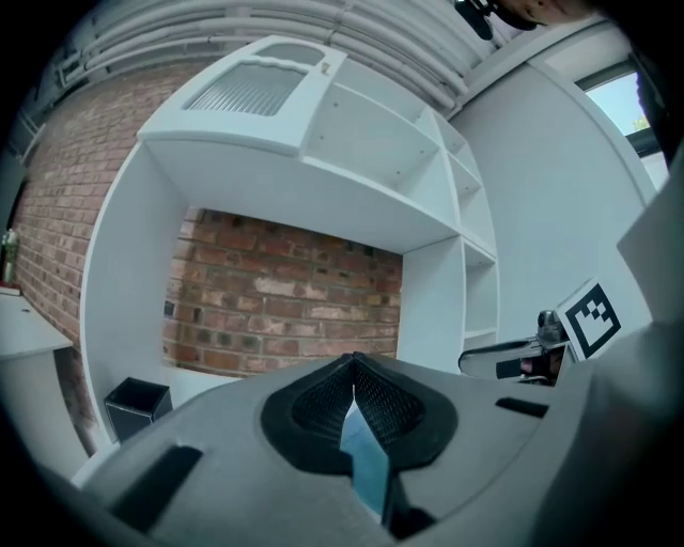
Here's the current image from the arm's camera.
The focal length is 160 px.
[INFO] z offset pixel (x=258, y=365) from pixel (x=344, y=371): 0.304m
[INFO] pixel (x=372, y=417) depth: 0.079m
[INFO] measured depth of pixel (x=262, y=146): 0.178m
[INFO] pixel (x=344, y=371) / pixel (x=262, y=146) distance: 0.280m
[INFO] measured distance pixel (x=251, y=335) to pixel (x=372, y=417): 0.441m
[INFO] lens-to-pixel (x=251, y=335) distance: 0.403m
[INFO] distance from pixel (x=233, y=141) to pixel (x=258, y=365): 0.521m
